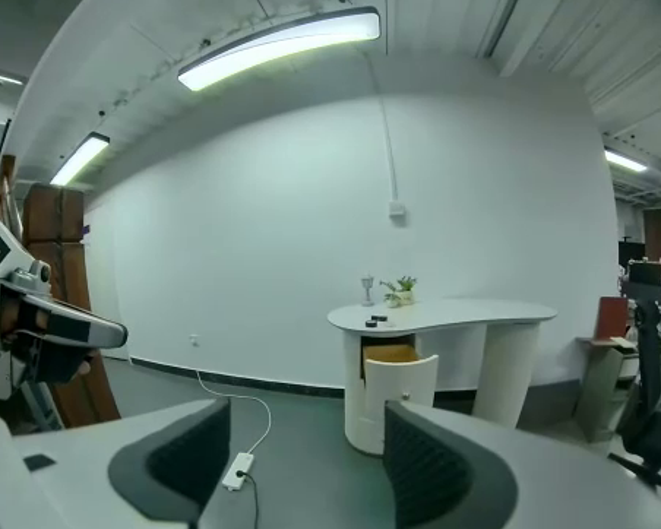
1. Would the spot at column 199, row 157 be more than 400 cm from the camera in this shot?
no
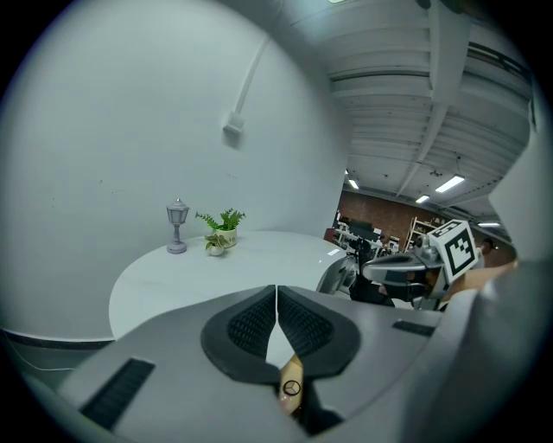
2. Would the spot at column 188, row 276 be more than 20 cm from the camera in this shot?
yes
